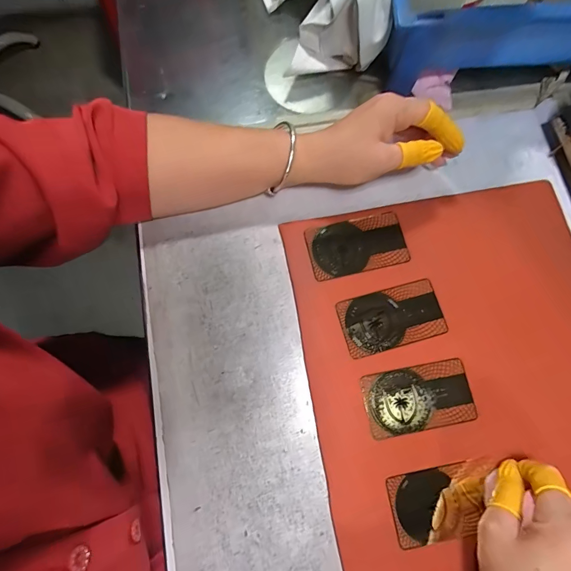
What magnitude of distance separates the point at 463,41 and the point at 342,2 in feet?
0.359

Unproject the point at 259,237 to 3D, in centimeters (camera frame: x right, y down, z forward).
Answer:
(-2.3, -4.3, 31.1)

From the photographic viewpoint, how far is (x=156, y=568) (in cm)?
31.2

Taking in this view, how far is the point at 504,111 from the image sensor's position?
0.354 m

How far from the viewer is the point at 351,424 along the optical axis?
27.1 cm

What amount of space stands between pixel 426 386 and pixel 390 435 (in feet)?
0.160

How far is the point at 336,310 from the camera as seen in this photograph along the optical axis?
293 mm

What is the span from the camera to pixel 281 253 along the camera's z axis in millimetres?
309

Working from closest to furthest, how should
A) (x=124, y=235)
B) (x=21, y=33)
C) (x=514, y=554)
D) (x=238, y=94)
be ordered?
(x=514, y=554) < (x=238, y=94) < (x=124, y=235) < (x=21, y=33)

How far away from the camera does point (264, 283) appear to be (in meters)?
0.302

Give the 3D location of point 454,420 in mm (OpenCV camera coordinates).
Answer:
(133, 106, 274)

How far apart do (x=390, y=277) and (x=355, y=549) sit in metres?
0.210

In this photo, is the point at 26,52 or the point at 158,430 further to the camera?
the point at 26,52

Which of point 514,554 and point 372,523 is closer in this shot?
point 514,554

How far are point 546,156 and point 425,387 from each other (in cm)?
26.3

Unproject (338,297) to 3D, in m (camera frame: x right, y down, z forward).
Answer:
(0.045, 0.010, 0.294)

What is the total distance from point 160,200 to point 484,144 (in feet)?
1.028

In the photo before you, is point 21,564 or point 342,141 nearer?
point 21,564

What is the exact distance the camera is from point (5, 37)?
126.7 cm

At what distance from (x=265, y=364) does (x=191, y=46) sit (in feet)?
1.304

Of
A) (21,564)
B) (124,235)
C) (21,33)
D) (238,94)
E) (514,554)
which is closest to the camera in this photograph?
(21,564)

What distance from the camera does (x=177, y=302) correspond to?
0.297m

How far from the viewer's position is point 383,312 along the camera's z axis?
29.2 centimetres
